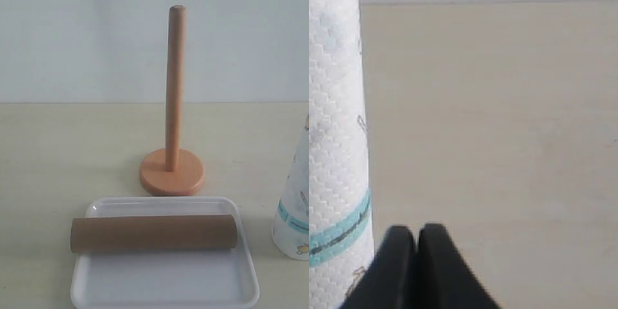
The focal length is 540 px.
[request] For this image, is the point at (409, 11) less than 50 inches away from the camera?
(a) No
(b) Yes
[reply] b
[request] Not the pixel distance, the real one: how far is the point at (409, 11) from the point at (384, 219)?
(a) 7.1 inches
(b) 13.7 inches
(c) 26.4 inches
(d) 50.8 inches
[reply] b
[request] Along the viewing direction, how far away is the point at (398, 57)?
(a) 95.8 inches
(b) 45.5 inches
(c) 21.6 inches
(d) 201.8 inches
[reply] c
